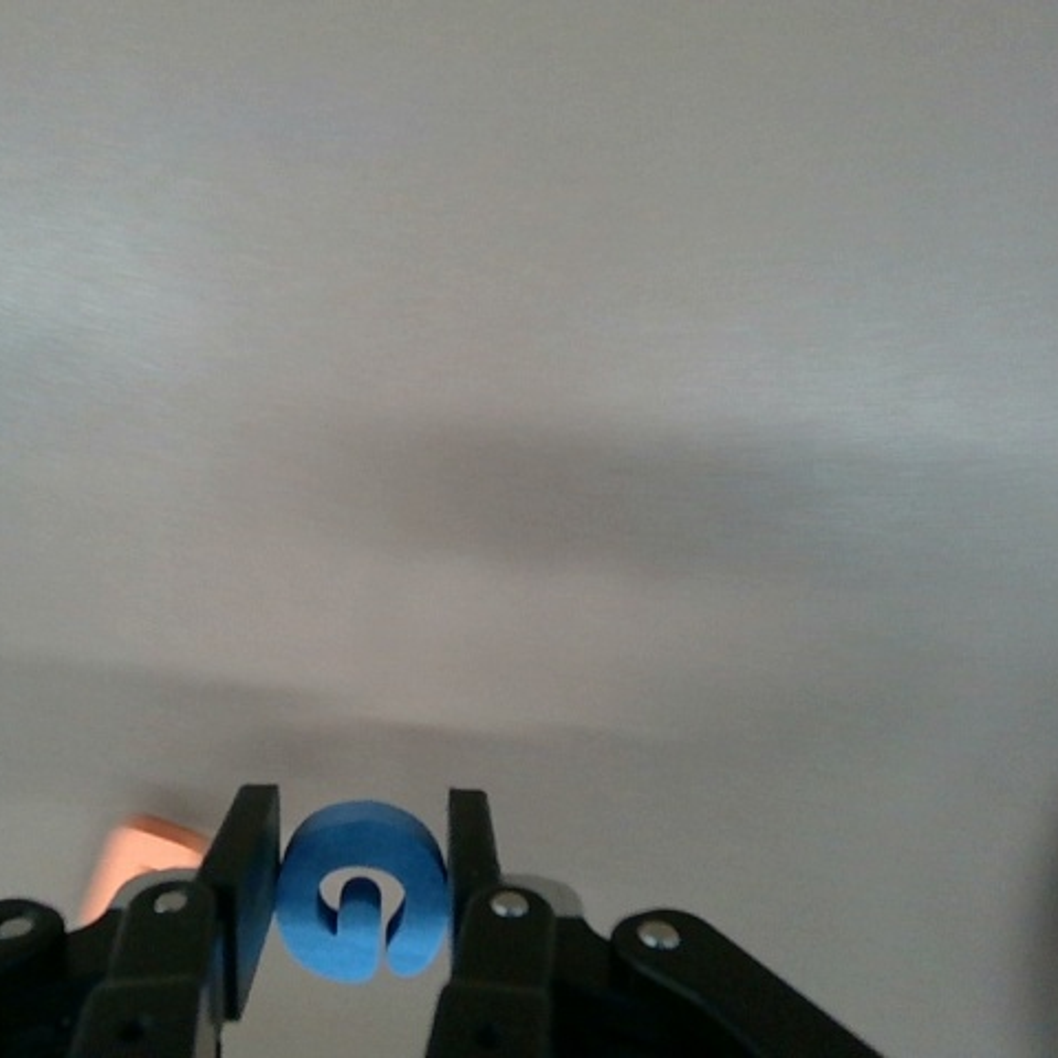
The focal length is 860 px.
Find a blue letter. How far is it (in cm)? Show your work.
Location: (353, 893)
Opposite edges: (361, 801), (361, 981)
Span in pixels = 981 - 801 = 180 px
Actual span ~ 3.1 cm
Depth = focal length * actual span / span in pixels = 860 * 3.1 / 180 = 14.8 cm
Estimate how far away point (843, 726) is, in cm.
21.0
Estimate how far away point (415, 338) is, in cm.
19.1
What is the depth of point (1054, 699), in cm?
21.1
